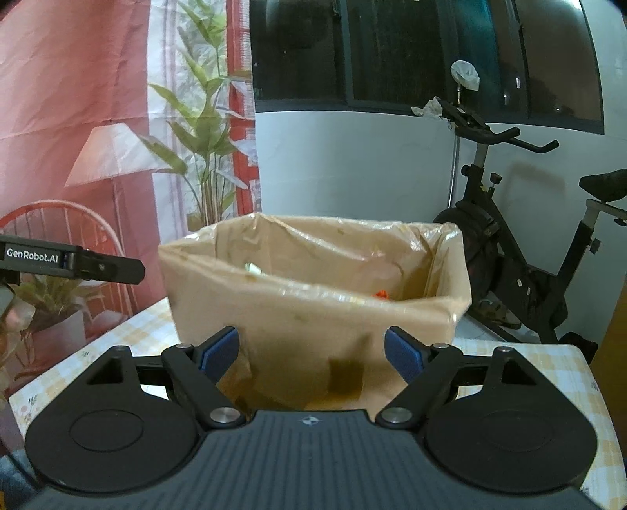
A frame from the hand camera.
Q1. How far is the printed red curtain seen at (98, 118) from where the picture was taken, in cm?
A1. 44.6 cm

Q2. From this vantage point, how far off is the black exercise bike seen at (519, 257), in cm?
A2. 94.0 cm

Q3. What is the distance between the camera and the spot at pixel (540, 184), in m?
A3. 1.003 m

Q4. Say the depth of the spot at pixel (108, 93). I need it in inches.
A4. 17.6 in

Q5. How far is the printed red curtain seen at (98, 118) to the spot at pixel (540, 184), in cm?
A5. 160.6 cm

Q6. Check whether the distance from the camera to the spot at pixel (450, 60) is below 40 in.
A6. No

